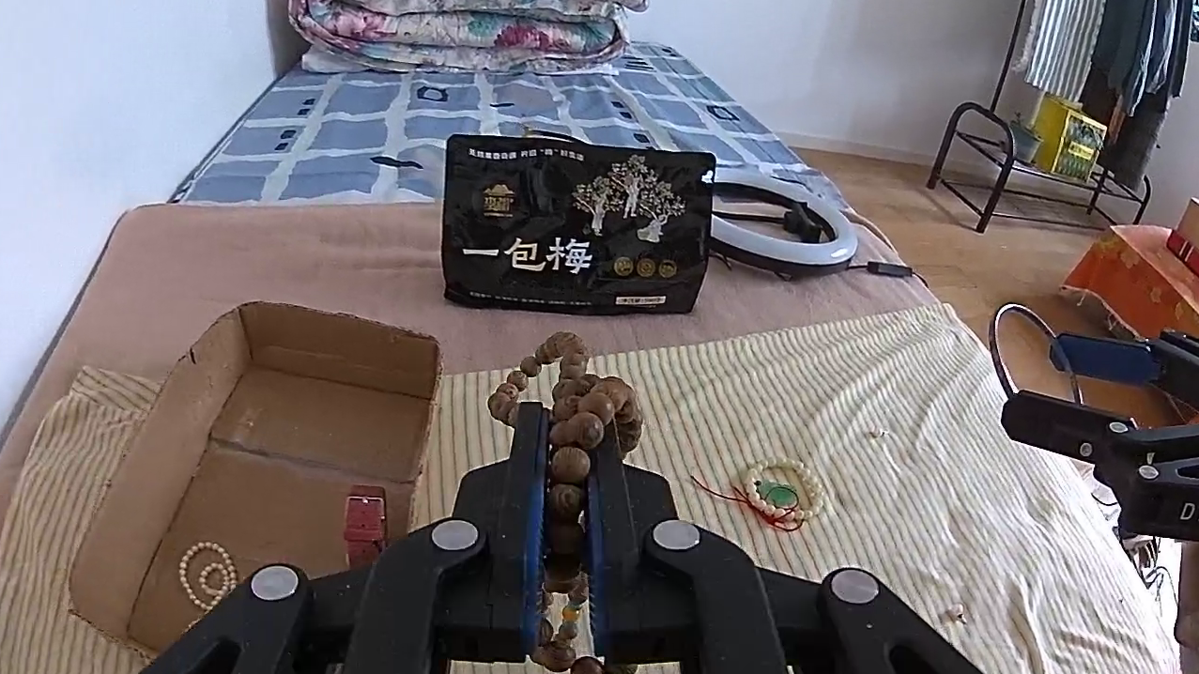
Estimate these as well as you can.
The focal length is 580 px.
(1) Hey, how wide's the black snack bag @ 550,222? Answer in a sentence.
Solution: Side to side, the width of the black snack bag @ 550,222 is about 0.150 metres.
(2) Okay, and how long is the black snack bag @ 550,222? Answer in a sentence.
Solution: The estimate for the length of the black snack bag @ 550,222 is 0.234 metres.
(3) I need the actual distance from the black snack bag @ 550,222 to the clothes rack @ 999,150, not the on-screen one. Answer in a sentence.
Solution: Going straight from the black snack bag @ 550,222 to the clothes rack @ 999,150 covers 1.984 metres.
(4) Which of the black snack bag @ 550,222 and the cardboard box @ 289,405 is the camera farther from? Answer in a sentence.
Solution: Of the black snack bag @ 550,222 and the cardboard box @ 289,405, the one farther from the camera is the black snack bag.
